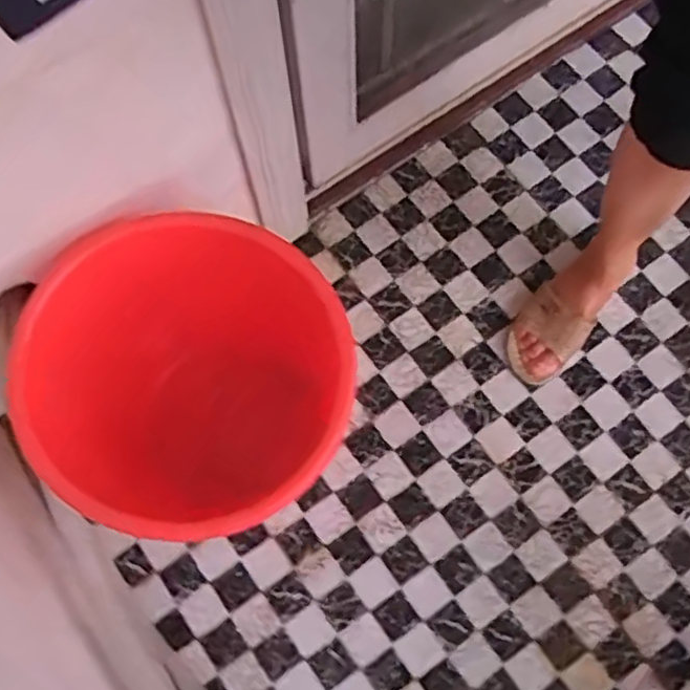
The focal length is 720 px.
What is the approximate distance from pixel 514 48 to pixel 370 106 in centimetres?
25.4

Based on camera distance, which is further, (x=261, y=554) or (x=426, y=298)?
(x=426, y=298)

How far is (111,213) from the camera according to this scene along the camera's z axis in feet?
2.547

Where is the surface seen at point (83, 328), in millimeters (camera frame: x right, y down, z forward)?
(-285, -18, 782)

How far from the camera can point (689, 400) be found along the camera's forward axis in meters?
0.976

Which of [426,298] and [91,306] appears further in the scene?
[426,298]

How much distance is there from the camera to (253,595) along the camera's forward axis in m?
0.916

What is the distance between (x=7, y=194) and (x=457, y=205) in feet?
2.083

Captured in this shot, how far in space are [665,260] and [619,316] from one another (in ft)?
0.335

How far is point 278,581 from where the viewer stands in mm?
921

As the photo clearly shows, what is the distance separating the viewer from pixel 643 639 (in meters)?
0.895

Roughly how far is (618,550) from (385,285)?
1.547 feet

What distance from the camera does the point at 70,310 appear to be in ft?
2.487

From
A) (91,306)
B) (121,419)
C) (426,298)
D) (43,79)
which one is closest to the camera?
(43,79)

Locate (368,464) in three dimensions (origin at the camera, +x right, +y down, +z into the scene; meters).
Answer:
(0.032, 0.160, 0.963)

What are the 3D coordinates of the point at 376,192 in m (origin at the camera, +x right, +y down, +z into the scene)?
(0.048, -0.228, 1.080)

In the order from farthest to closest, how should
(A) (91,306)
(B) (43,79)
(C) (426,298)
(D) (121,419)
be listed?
(C) (426,298), (D) (121,419), (A) (91,306), (B) (43,79)

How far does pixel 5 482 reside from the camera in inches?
36.37

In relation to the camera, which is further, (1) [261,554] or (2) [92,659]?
(1) [261,554]

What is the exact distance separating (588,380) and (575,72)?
50.5 cm

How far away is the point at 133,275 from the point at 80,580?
1.266 ft

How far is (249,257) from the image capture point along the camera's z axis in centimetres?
99.8

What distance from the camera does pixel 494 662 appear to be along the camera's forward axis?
889 millimetres
